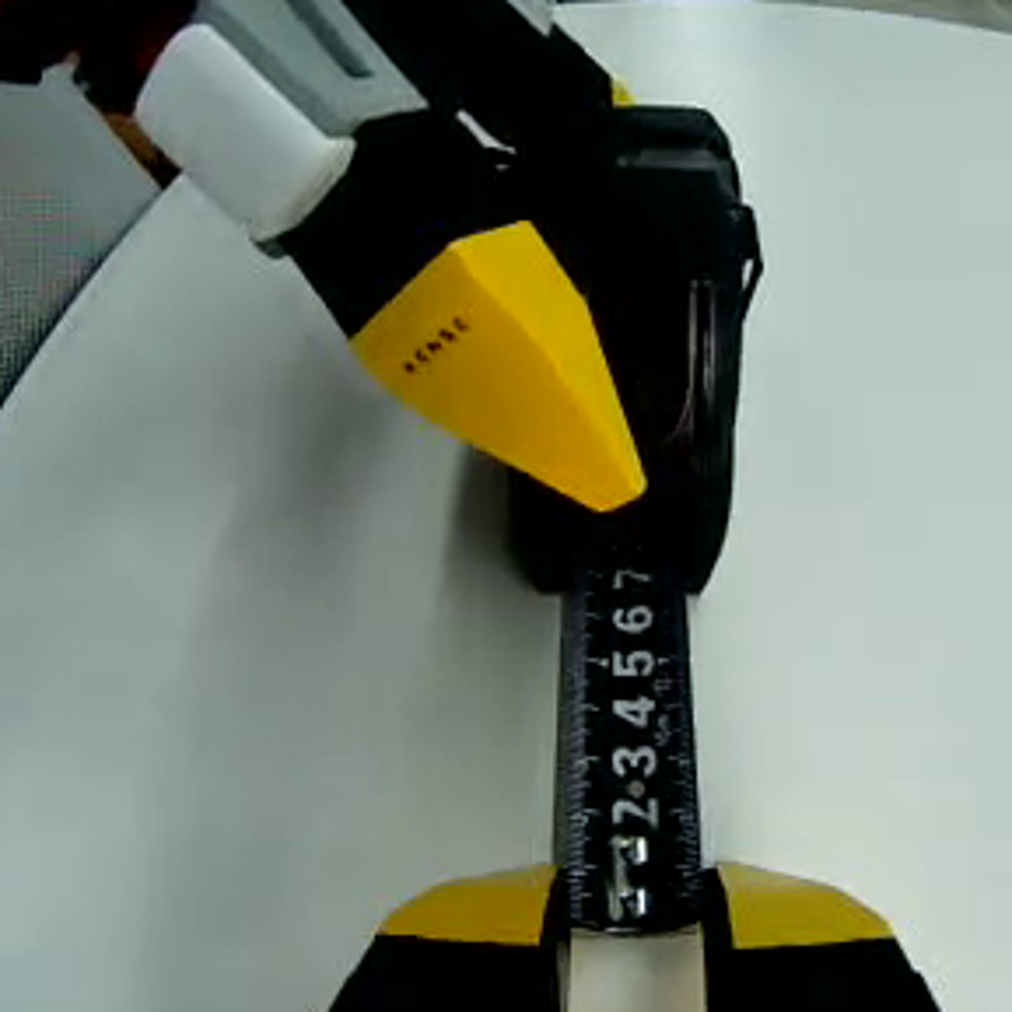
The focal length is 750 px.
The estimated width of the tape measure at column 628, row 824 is 23 mm.
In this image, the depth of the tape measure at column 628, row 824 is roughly 116 mm.
